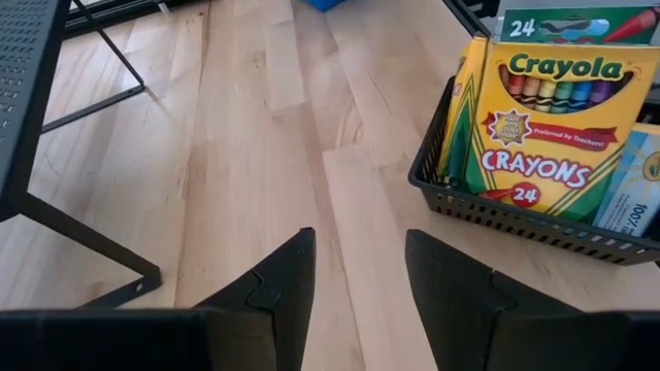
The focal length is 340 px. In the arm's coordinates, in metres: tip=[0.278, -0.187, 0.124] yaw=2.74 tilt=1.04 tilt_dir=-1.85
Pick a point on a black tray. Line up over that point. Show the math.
Black tray: pixel (611, 246)
Where the gripper would land: (393, 348)
Error right in the image: about 0.132 m
Error up in the image: about 0.040 m
Image right, in the arm's axes = (cos(yaw), sin(yaw)) = (cos(2.74), sin(2.74)) = (-0.920, 0.391)
Image up, in the arm's axes = (-sin(yaw), cos(yaw)) = (-0.391, -0.920)
Move = error right * image right + error up * image up = 0.132 * (-0.920, 0.391) + 0.040 * (-0.391, -0.920) = (-0.137, 0.015) m
Target = tip + move = (0.278, -0.187) + (-0.137, 0.015) = (0.141, -0.172) m
Length of the move = sqrt((-0.137)^2 + 0.015^2) = 0.138 m
Lined up already (within 0.02 m)? 0.138 >= 0.02, so no
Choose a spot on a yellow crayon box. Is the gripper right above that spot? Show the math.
Yellow crayon box: pixel (564, 92)
Where the gripper would land: (393, 348)
Error right in the image: about 0.107 m
Error up in the image: about 0.093 m
Image right, in the arm's axes = (cos(yaw), sin(yaw)) = (cos(2.74), sin(2.74)) = (-0.920, 0.391)
Image up, in the arm's axes = (-sin(yaw), cos(yaw)) = (-0.391, -0.920)
Move = error right * image right + error up * image up = 0.107 * (-0.920, 0.391) + 0.093 * (-0.391, -0.920) = (-0.135, -0.044) m
Target = tip + move = (0.278, -0.187) + (-0.135, -0.044) = (0.143, -0.231) m
Length of the move = sqrt((-0.135)^2 + (-0.044)^2) = 0.142 m
Lined up (within 0.02 m)? 0.142 >= 0.02, so no
